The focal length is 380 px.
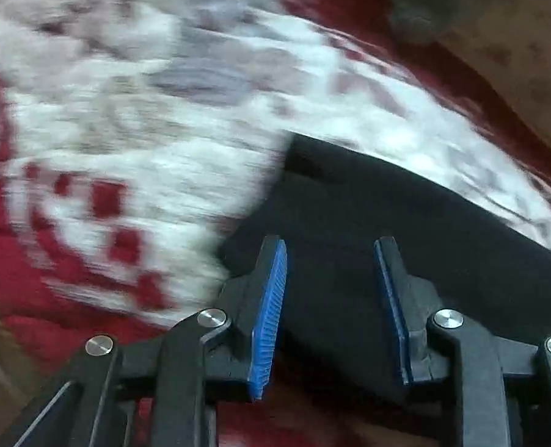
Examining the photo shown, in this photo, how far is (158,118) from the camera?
0.226m

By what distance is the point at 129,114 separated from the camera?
223 mm

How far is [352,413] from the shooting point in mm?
162

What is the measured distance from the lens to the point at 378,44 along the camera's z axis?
374 millimetres

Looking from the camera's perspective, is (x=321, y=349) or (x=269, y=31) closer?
(x=321, y=349)

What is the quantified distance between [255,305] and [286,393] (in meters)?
0.091

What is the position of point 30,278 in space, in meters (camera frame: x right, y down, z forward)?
(-0.127, 0.033, 0.163)

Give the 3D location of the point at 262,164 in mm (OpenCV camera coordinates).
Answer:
(-8, -35, 224)

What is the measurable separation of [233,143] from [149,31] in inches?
5.21

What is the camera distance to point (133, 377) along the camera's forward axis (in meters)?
0.074

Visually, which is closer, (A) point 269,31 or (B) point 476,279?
(B) point 476,279

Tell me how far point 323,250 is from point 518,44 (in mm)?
401

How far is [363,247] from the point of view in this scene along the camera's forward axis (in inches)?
6.81

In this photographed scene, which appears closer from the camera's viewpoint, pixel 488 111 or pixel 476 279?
pixel 476 279

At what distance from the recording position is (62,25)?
0.208 meters

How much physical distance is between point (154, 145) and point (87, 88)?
7.8 cm

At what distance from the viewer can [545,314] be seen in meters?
0.176
